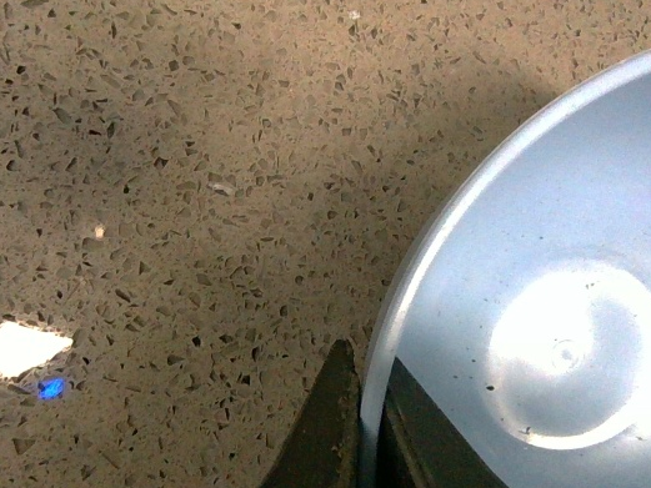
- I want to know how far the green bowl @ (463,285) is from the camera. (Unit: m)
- This image doesn't seem to have a green bowl in it.
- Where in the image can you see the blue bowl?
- (557,341)
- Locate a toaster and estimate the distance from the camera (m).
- I don't see a toaster.
